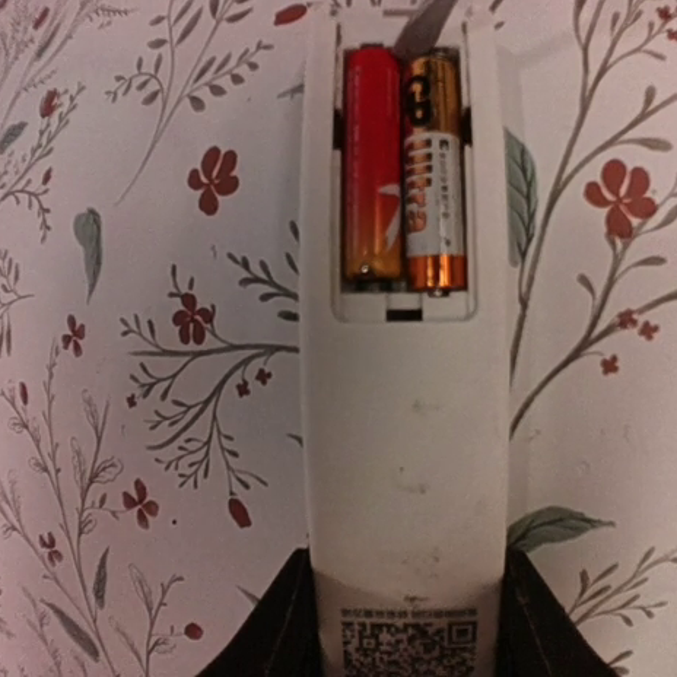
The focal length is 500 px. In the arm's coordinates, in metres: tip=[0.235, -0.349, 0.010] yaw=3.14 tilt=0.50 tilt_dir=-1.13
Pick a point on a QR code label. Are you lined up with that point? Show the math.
QR code label: at (374, 641)
Where the gripper would land: (418, 553)
Error right in the picture ≈ 0.002 m
Error up in the picture ≈ 0.005 m (as if seen from straight overhead; perspective puts the point's pixel below the landing spot)
Picture right, in the arm's axes = (cos(yaw), sin(yaw)) = (cos(3.14), sin(3.14)) = (-1.000, 0.002)
Picture up, in the arm's axes = (-sin(yaw), cos(yaw)) = (-0.002, -1.000)
Move = error right × picture right + error up × picture up = 0.002 × (-1.000, 0.002) + 0.005 × (-0.002, -1.000) = (-0.002, -0.005) m
Goal = tip + move = (0.235, -0.349) + (-0.002, -0.005) = (0.233, -0.354) m
Length of the move = √((-0.002)² + (-0.005)²) = 0.005 m
Lined up (within 0.02 m)? 0.005 < 0.02, so yes
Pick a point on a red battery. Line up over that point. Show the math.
Red battery: at (371, 67)
Where the gripper would land: (418, 553)
Error right in the picture ≈ -0.002 m
Error up in the picture ≈ 0.097 m
Picture right, in the arm's axes = (cos(yaw), sin(yaw)) = (cos(3.14), sin(3.14)) = (-1.000, 0.002)
Picture up, in the arm's axes = (-sin(yaw), cos(yaw)) = (-0.002, -1.000)
Move = error right × picture right + error up × picture up = -0.002 × (-1.000, 0.002) + 0.097 × (-0.002, -1.000) = (0.002, -0.097) m
Goal = tip + move = (0.235, -0.349) + (0.002, -0.097) = (0.237, -0.446) m
Length of the move = √(0.002² + (-0.097)²) = 0.097 m
Lined up to begin with (within 0.02 m)? 0.097 ≥ 0.02, so no
